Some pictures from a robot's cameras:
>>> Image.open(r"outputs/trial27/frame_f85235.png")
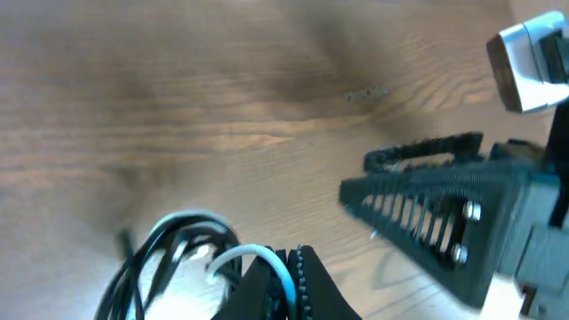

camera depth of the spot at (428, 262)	5 inches.
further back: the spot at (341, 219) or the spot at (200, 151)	The spot at (341, 219).
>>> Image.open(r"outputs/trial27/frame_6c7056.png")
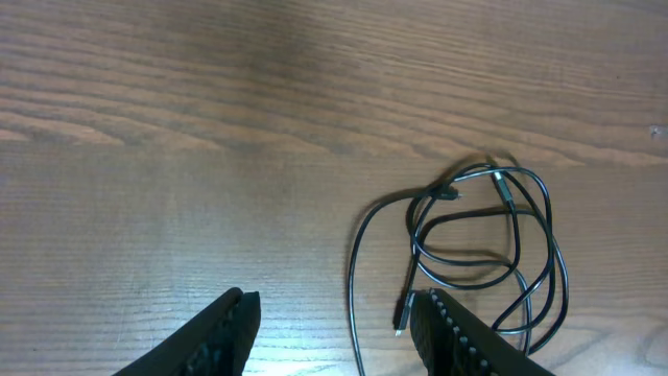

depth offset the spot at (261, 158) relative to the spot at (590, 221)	-3 inches.
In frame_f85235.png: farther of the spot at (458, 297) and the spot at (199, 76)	The spot at (199, 76).
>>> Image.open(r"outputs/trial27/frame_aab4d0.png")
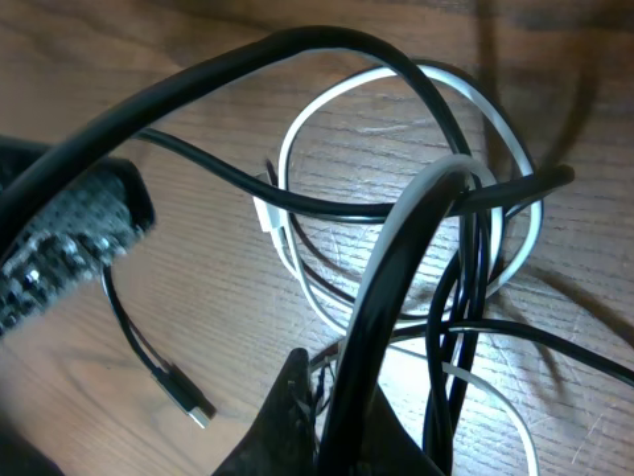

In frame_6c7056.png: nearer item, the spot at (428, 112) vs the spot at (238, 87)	The spot at (238, 87).
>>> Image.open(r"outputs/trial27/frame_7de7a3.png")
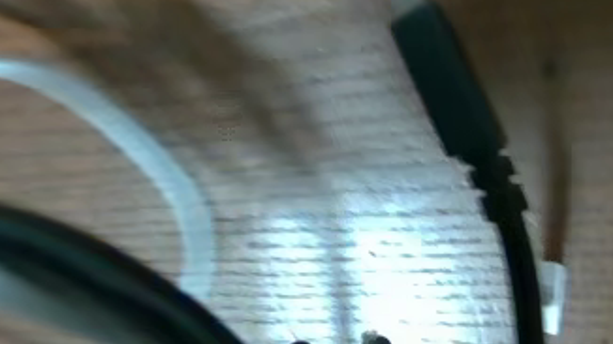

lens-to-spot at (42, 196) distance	6 inches.
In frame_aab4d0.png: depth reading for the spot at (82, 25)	8 inches.
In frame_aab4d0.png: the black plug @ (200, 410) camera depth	10 inches.
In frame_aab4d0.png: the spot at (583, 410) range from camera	6 inches.
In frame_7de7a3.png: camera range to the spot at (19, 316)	7 inches.
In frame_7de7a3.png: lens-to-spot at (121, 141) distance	6 inches.
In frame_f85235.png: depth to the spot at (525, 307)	5 inches.
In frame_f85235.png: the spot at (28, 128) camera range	10 inches.
